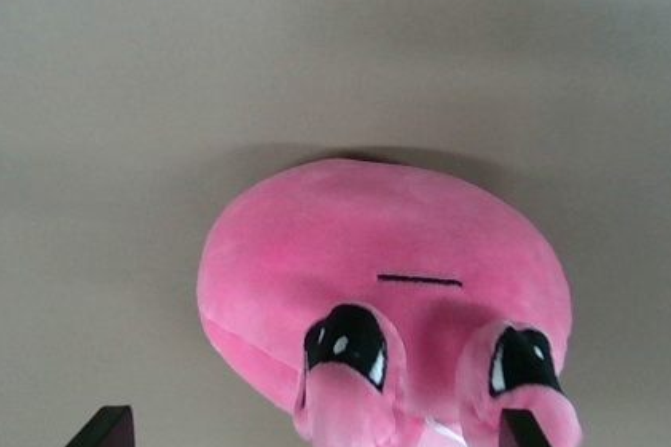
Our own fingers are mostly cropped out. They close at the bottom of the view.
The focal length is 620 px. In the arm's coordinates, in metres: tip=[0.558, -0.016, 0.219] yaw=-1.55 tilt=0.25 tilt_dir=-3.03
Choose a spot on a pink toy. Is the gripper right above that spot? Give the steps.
Pink toy: at (384, 299)
Where the gripper would land: (321, 355)
Offset right in the picture ≈ 0.024 m
Offset up in the picture ≈ 0.000 m
Picture right, in the arm's axes = (cos(yaw), sin(yaw)) = (cos(-1.55), sin(-1.55)) = (0.021, -1.000)
Picture up, in the arm's axes = (-sin(yaw), cos(yaw)) = (1.000, 0.021)
Move = offset right * picture right + offset up * picture up = 0.024 * (0.021, -1.000) + 0.000 * (1.000, 0.021) = (0.001, -0.024) m
New position = tip + move = (0.558, -0.016) + (0.001, -0.024) = (0.559, -0.040) m
Length of the move = sqrt(0.001^2 + (-0.024)^2) = 0.024 m
Lined up (within 0.02 m)? 0.024 >= 0.02, so no
